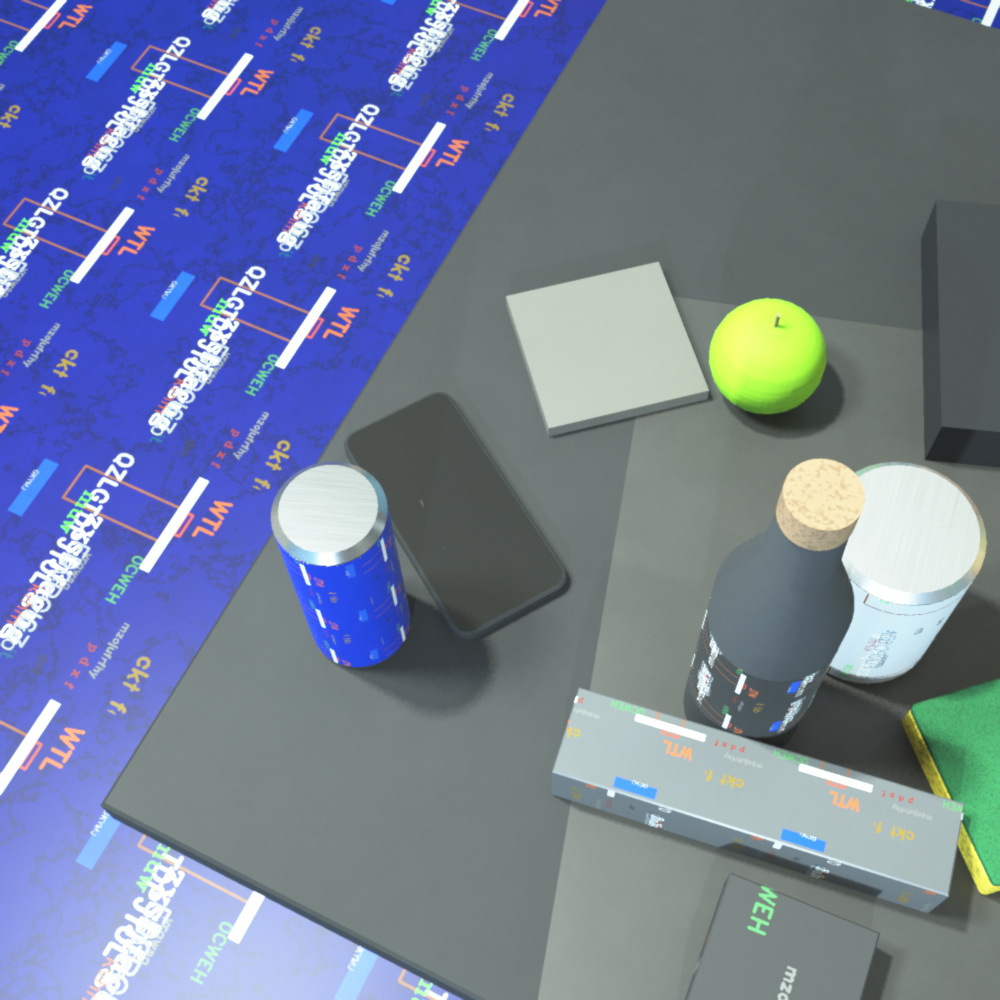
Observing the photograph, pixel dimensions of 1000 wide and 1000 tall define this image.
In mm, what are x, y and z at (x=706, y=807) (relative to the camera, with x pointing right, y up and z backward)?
(97, -145, -646)

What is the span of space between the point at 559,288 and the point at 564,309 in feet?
0.051

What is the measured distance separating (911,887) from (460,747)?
0.227 m

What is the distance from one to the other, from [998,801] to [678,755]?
0.155 meters

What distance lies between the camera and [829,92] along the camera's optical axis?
907 millimetres

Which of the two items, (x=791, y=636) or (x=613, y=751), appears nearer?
(x=791, y=636)

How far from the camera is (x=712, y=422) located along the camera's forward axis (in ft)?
2.593

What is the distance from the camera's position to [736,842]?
659mm

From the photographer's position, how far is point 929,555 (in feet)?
2.057

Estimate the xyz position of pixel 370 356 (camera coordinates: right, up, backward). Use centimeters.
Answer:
(-17.5, 19.3, -185.4)

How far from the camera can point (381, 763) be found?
2.300ft

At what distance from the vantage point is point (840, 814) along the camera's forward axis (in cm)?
64.3

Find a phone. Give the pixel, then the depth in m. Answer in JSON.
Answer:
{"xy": [457, 515], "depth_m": 0.757}

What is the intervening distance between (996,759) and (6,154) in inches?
70.72

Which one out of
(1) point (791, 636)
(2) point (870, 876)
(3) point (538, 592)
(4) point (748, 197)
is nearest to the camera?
(1) point (791, 636)

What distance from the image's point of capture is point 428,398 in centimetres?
79.3

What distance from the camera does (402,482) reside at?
2.519 ft

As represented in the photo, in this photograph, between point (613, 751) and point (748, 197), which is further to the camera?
point (748, 197)
